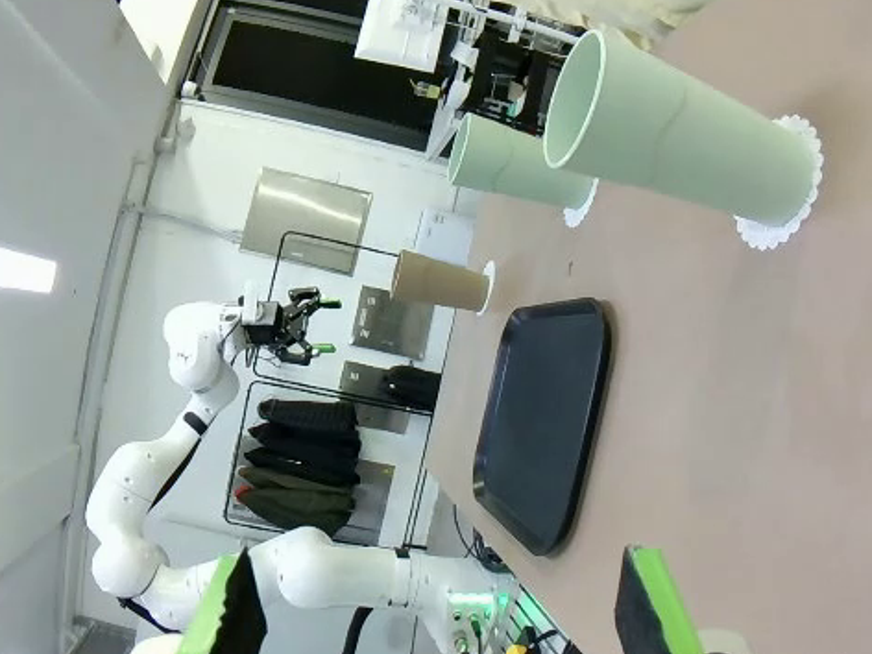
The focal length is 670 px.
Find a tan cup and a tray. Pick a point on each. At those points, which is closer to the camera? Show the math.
Tan cup: pixel (427, 281), depth: about 110.0 cm
Tray: pixel (542, 411), depth: about 75.0 cm
Depths: 75.0 < 110.0
Closer: tray
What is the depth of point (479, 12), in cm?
290.7
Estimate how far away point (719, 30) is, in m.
0.490
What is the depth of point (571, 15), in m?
0.882
